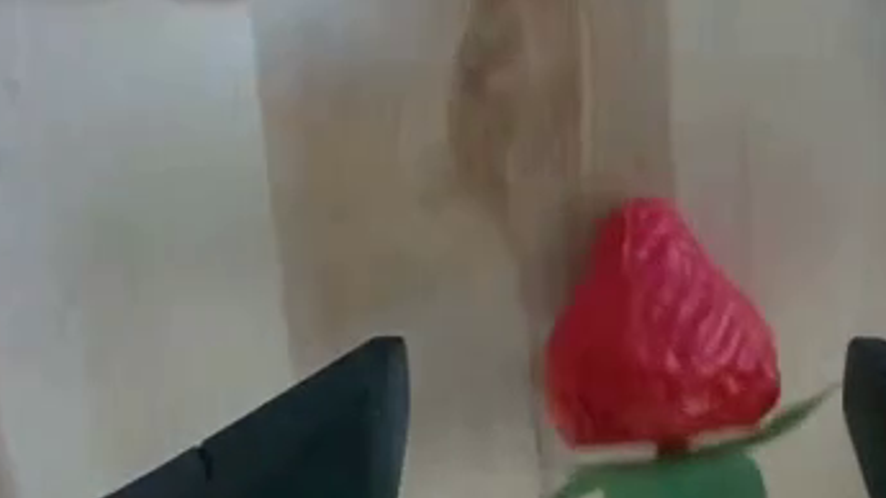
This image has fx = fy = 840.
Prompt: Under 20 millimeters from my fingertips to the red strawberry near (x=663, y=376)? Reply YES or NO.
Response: YES

